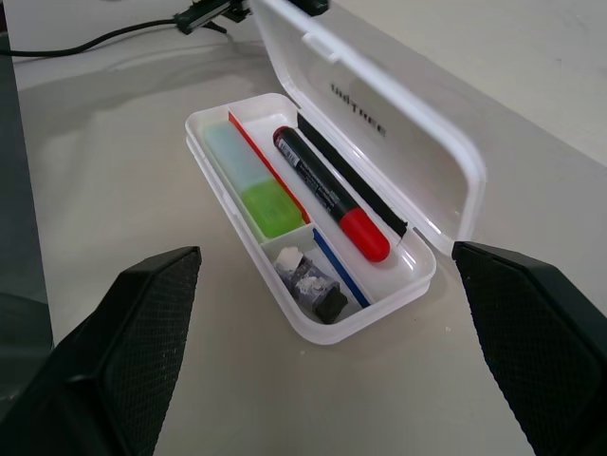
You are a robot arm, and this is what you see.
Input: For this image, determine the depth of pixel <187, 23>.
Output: roughly 26.8 cm
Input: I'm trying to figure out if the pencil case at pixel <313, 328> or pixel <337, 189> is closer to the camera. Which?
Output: the pencil case at pixel <313, 328>
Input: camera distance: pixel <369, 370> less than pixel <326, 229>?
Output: yes
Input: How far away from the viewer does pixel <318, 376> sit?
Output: roughly 18.5 cm
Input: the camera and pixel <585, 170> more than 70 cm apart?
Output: no
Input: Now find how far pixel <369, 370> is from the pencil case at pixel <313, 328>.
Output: roughly 3.5 cm
